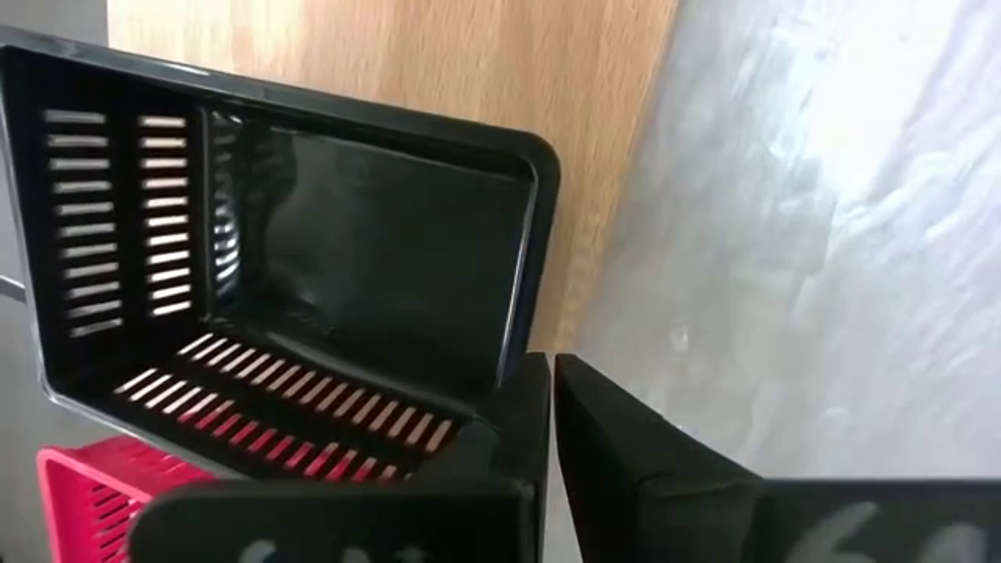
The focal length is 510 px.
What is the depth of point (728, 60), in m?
0.167
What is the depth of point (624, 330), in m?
0.204
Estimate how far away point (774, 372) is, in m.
0.190
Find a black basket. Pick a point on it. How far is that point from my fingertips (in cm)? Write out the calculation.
Where the fingertips would meet: pixel (551, 374), depth ≈ 11.0 cm
Black basket: pixel (283, 235), depth ≈ 20.2 cm
Ahead = object depth − fingertip depth = 20.2 − 11.0 = 9.2 cm
Right of the fingertips ≈ -9.9 cm
Down from the fingertips ≈ -3.9 cm
Total distance = √(ahead² + right² + down²) = √(9.2² + (-9.9)² + (-3.9)²) = 14.1 cm
